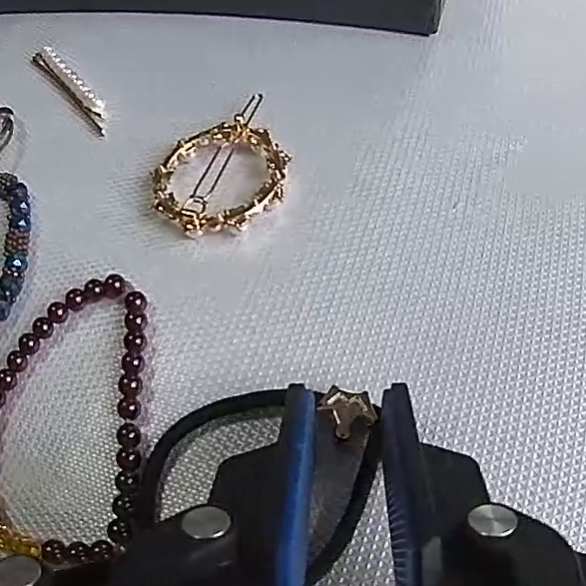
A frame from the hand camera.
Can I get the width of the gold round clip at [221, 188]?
4 centimetres.
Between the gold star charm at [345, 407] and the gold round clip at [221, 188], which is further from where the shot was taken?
The gold round clip.
